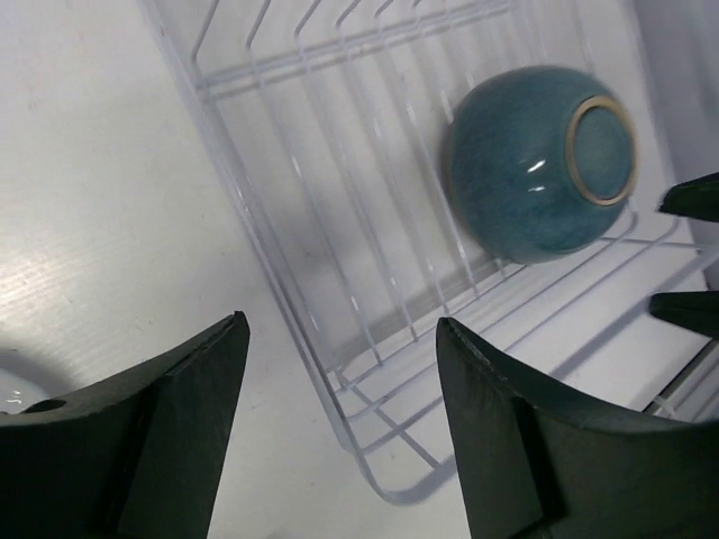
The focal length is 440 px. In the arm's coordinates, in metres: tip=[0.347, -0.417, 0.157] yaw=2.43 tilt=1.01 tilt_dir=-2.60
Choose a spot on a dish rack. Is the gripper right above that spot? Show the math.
Dish rack: at (322, 101)
Spot straight below the gripper: (252, 311)
Gap right in the picture ≈ 0.040 m
Gap up in the picture ≈ 0.136 m
Picture right, in the arm's axes = (cos(yaw), sin(yaw)) = (cos(2.43), sin(2.43)) = (-0.757, 0.653)
Picture up, in the arm's axes = (-sin(yaw), cos(yaw)) = (-0.653, -0.757)
Move = gap right * picture right + gap up * picture up = 0.040 * (-0.757, 0.653) + 0.136 * (-0.653, -0.757) = (-0.119, -0.077) m
Target = tip + move = (0.347, -0.417) + (-0.119, -0.077) = (0.228, -0.494) m
Length of the move = sqrt((-0.119)^2 + (-0.077)^2) = 0.142 m
Lined up (within 0.02 m)? 0.142 >= 0.02, so no
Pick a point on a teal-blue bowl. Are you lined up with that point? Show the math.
Teal-blue bowl: at (540, 157)
Spot straight below the gripper: (252, 311)
Gap right in the picture ≈ 0.149 m
Gap up in the picture ≈ 0.093 m
Picture right, in the arm's axes = (cos(yaw), sin(yaw)) = (cos(2.43), sin(2.43)) = (-0.757, 0.653)
Picture up, in the arm's axes = (-sin(yaw), cos(yaw)) = (-0.653, -0.757)
Move = gap right * picture right + gap up * picture up = 0.149 * (-0.757, 0.653) + 0.093 * (-0.653, -0.757) = (-0.174, 0.027) m
Target = tip + move = (0.347, -0.417) + (-0.174, 0.027) = (0.173, -0.390) m
Length of the move = sqrt((-0.174)^2 + 0.027^2) = 0.176 m
Lined up (within 0.02 m)? 0.176 >= 0.02, so no
